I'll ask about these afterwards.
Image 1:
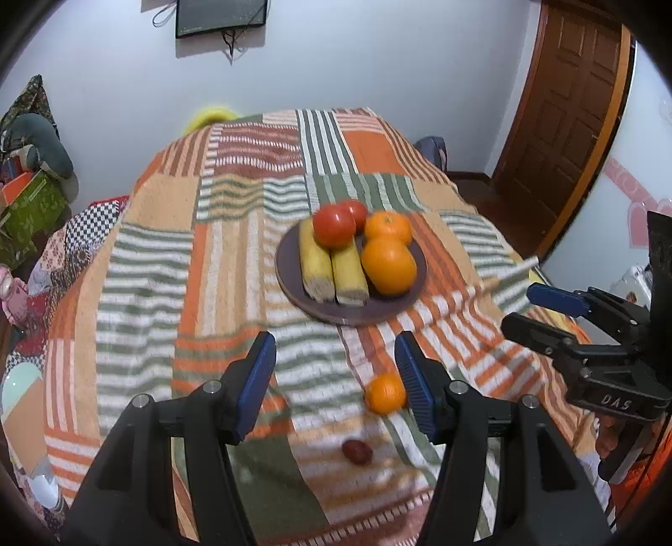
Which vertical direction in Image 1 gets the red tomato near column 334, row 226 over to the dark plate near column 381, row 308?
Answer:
Down.
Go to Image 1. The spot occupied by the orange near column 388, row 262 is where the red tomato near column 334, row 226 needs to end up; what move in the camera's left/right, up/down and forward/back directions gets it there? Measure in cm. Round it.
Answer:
Right 6 cm, down 4 cm and back 1 cm.
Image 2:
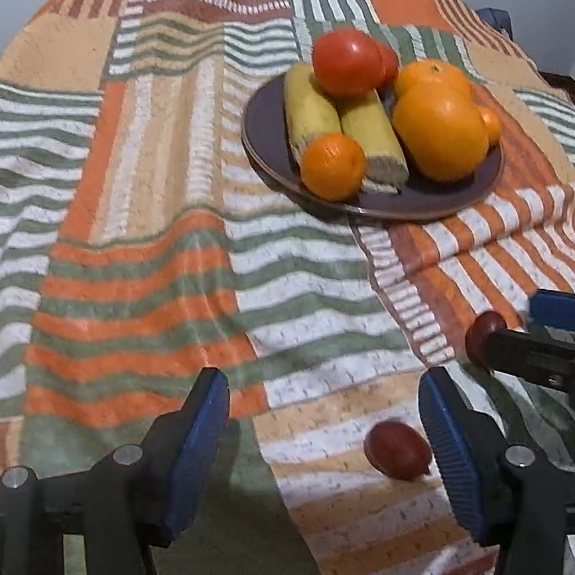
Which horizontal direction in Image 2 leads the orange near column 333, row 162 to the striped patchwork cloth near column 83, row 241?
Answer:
Left.
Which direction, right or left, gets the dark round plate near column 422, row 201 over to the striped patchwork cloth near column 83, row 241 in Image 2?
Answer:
Left.
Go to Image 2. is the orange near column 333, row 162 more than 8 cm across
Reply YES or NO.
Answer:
NO.
